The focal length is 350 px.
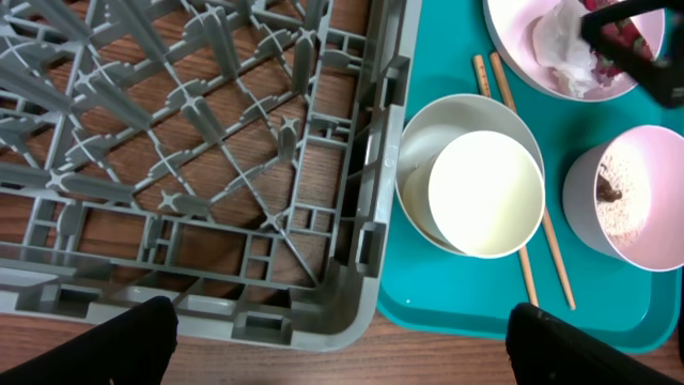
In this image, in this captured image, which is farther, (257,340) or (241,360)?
(241,360)

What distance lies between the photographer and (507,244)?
0.21 metres

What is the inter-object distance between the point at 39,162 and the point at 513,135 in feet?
1.14

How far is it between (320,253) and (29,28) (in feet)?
0.85

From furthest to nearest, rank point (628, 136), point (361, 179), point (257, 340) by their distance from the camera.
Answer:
point (628, 136) → point (361, 179) → point (257, 340)

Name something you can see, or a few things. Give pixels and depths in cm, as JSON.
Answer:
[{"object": "white cup", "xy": [486, 193], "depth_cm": 21.2}]

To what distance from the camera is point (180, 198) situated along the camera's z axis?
0.583ft

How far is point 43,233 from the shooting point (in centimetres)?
23.3

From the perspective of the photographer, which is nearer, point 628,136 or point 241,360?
point 241,360

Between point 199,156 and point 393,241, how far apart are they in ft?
0.55

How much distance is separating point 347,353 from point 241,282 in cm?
10.4

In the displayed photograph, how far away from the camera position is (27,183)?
0.697 feet

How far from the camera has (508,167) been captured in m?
0.21

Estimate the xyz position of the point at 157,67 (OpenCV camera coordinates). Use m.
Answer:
(-0.139, -0.094, 0.259)

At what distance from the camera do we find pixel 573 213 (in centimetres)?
29.9

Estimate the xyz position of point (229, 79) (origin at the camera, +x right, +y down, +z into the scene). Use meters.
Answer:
(-0.086, -0.087, 0.263)

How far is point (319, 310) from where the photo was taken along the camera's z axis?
0.696ft

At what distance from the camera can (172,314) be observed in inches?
3.72
